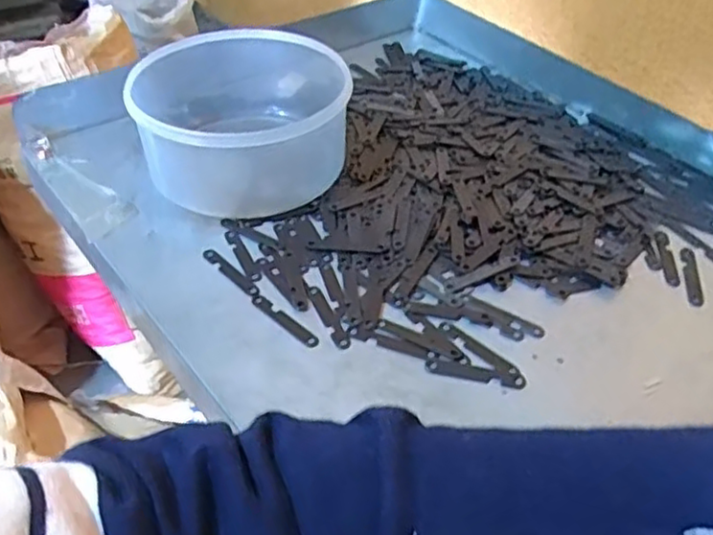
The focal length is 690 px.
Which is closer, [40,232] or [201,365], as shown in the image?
[201,365]

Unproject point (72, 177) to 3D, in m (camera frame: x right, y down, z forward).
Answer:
(-0.208, -0.066, 0.503)

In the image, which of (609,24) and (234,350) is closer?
(234,350)

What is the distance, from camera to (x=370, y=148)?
1.700 feet

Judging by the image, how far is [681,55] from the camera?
48.09 inches

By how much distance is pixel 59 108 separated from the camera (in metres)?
0.53

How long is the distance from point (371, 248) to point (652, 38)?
1.05 metres

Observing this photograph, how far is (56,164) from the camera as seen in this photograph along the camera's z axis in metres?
0.52

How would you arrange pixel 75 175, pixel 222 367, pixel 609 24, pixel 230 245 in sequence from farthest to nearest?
1. pixel 609 24
2. pixel 75 175
3. pixel 230 245
4. pixel 222 367

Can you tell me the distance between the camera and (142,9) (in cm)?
217.8

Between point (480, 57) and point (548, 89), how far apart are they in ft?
0.26

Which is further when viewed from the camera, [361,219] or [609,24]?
[609,24]

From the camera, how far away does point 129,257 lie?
0.44 meters

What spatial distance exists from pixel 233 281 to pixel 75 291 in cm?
103.0

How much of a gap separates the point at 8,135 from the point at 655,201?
1120 millimetres

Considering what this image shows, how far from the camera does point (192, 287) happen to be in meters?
0.41

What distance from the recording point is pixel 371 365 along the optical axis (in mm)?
364

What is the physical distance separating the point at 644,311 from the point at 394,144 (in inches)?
8.70

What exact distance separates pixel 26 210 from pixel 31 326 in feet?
0.98

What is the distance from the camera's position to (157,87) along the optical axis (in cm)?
51.8

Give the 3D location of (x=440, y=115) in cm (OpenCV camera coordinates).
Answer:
(6.8, -12.3, 55.5)

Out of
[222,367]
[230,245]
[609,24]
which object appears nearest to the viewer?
[222,367]

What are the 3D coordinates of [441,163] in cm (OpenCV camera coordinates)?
(6.2, -7.6, 50.0)
